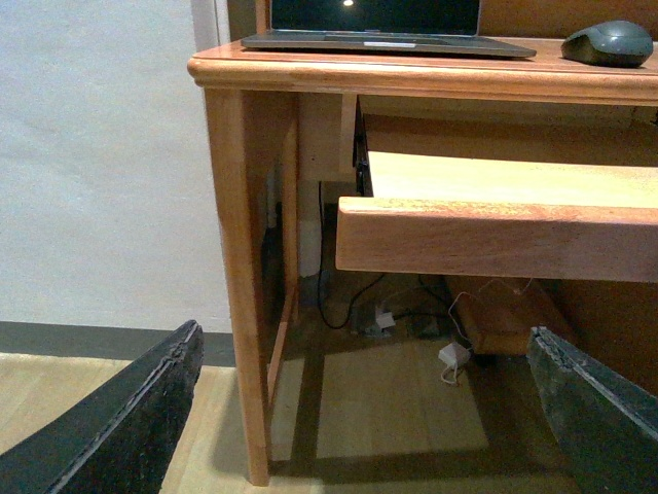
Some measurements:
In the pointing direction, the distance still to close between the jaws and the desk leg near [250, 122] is 36.5 centimetres.
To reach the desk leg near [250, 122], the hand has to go left.
